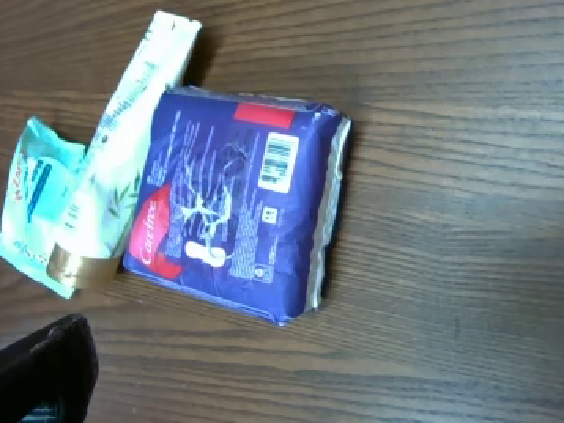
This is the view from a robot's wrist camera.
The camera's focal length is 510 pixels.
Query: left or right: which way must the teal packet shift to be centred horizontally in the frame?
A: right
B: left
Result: A
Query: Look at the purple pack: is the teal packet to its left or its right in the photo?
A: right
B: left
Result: B
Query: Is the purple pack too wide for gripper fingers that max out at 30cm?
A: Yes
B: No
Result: B
